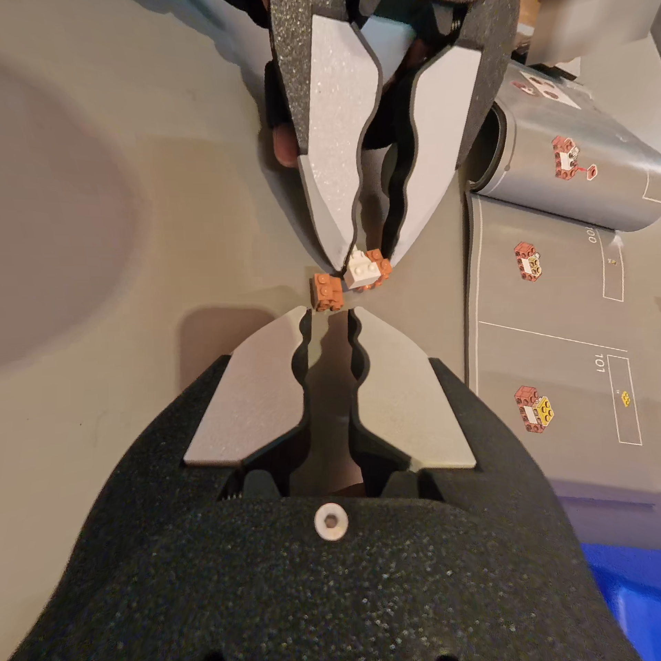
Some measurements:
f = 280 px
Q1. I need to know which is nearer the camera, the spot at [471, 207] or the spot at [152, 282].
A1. The spot at [152, 282].

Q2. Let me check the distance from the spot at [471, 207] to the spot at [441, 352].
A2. 10.1 centimeters.

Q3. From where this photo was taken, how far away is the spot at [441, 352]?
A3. 16.3 centimeters.

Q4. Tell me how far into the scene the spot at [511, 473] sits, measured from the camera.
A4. 6.2 centimeters.

